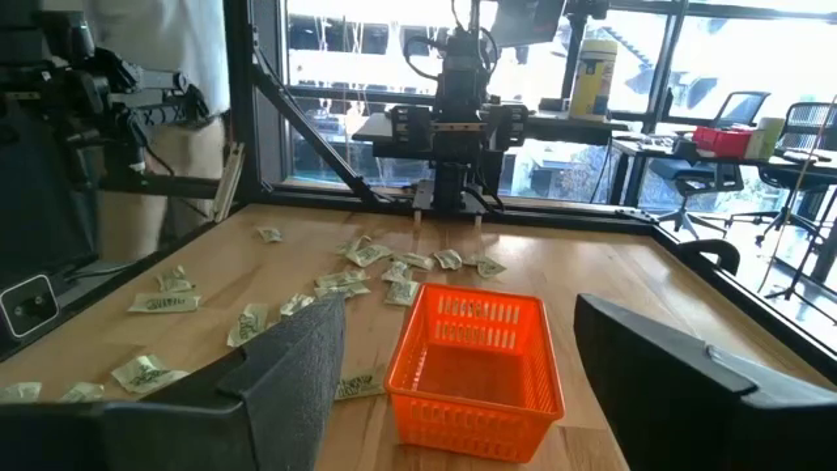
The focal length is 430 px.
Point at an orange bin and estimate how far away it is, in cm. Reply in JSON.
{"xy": [472, 377], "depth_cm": 37.0}
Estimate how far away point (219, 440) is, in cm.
5.3
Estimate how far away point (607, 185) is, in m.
2.388
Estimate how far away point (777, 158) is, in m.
1.829
